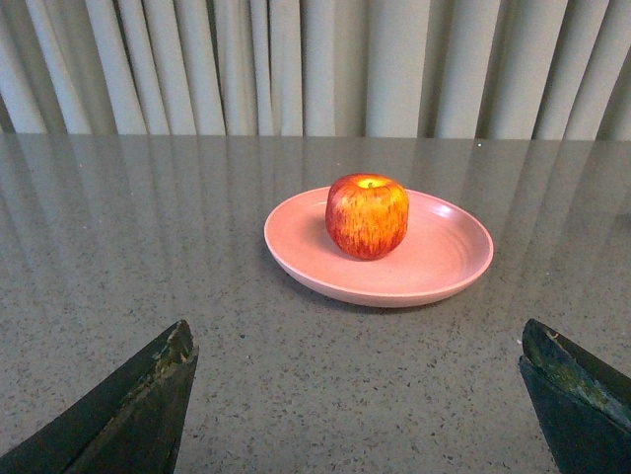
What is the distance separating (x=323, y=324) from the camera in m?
0.275

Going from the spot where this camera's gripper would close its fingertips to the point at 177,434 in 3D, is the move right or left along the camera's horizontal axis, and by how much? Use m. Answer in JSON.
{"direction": "left", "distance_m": 0.041}

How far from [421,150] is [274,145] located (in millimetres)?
245

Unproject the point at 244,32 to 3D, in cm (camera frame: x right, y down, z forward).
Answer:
(-11.4, -33.8, 62.8)

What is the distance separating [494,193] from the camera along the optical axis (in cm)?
49.9

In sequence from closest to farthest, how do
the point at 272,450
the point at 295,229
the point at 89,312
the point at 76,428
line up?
the point at 76,428
the point at 272,450
the point at 89,312
the point at 295,229

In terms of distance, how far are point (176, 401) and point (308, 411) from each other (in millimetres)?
141

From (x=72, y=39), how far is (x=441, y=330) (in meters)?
0.739

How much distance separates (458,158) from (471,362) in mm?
446

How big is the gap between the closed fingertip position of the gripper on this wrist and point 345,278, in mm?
215

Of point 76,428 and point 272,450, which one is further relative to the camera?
point 272,450

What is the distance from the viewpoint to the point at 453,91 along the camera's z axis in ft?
2.237

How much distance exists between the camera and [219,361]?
244 mm

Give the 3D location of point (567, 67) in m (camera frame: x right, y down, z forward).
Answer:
(0.419, -0.291, 0.648)

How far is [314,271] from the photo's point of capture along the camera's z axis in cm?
32.2

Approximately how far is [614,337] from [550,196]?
10.73 inches

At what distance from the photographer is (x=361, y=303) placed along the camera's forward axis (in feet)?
0.901

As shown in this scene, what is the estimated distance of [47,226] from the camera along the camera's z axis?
0.403 m

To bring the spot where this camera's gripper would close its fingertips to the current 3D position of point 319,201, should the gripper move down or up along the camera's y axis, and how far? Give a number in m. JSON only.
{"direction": "up", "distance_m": 0.063}

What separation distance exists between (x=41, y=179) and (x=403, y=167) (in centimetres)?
50.2

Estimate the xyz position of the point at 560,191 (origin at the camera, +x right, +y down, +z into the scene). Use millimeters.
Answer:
(319, -67, 508)

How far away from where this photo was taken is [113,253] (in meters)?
0.356

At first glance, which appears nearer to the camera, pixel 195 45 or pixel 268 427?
pixel 268 427

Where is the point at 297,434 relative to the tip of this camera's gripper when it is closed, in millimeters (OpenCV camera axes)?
(-18, 77, 100)

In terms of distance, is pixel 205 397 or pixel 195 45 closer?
pixel 205 397

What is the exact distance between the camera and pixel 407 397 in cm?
22.2

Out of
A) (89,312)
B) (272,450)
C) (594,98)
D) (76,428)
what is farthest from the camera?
(594,98)
